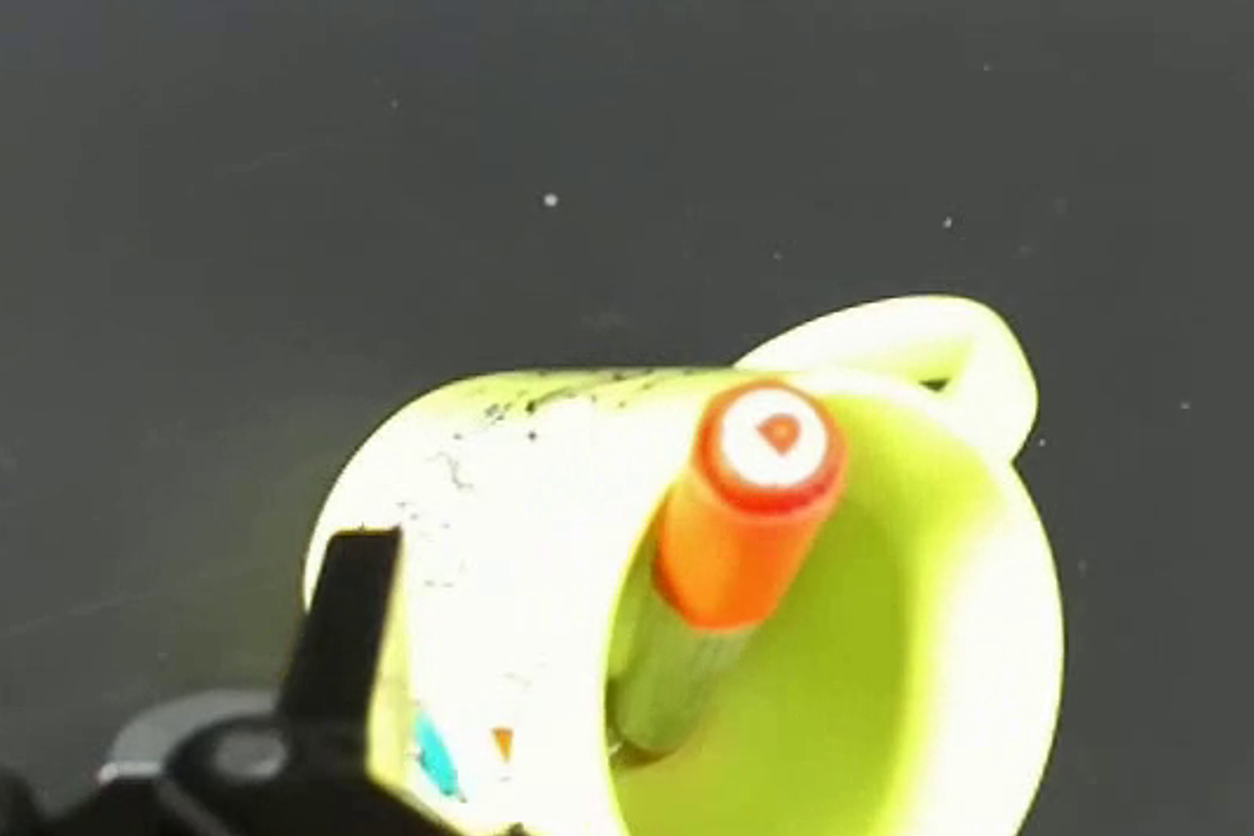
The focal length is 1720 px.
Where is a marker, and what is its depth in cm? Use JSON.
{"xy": [754, 491], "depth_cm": 19.4}
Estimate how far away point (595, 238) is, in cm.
33.1
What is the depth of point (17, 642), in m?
0.276
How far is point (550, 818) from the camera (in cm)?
23.5
